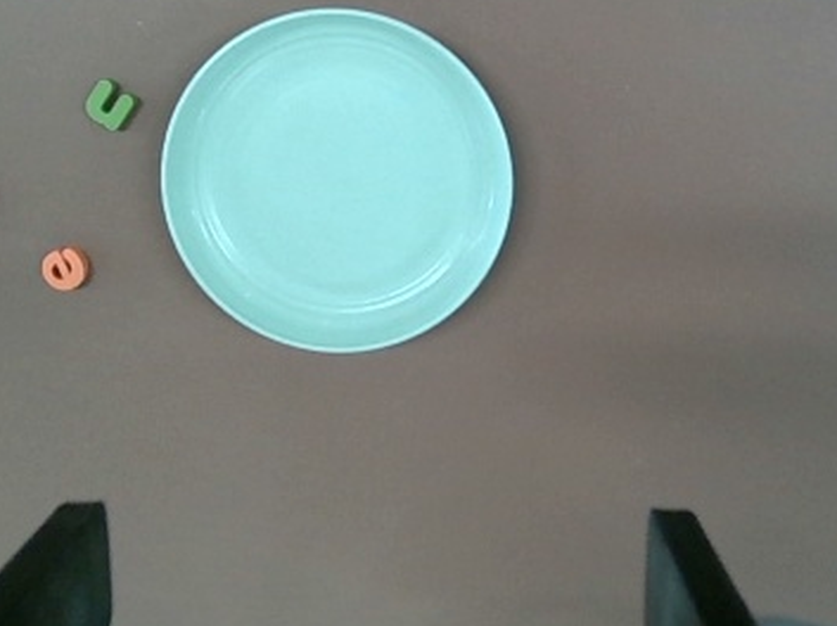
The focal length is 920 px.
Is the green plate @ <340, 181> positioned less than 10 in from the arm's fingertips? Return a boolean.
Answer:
False
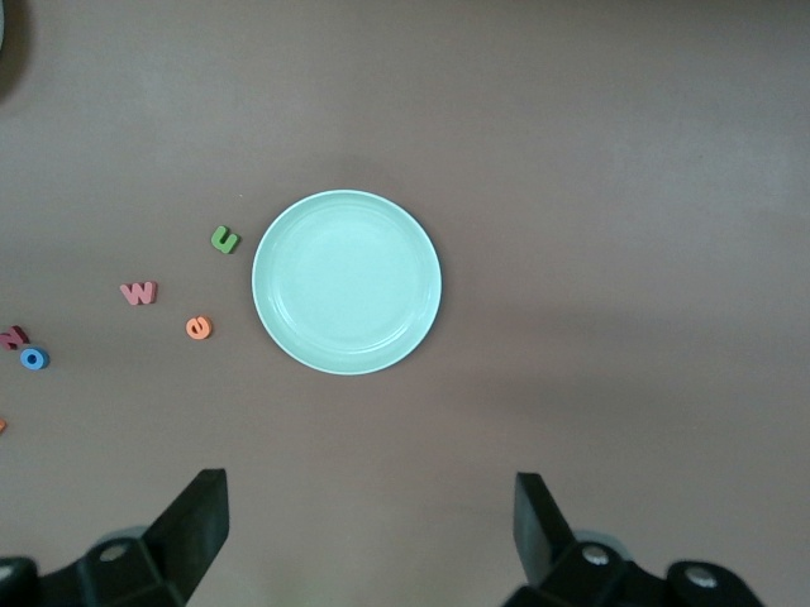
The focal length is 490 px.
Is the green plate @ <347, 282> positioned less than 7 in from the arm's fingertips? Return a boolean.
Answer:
False
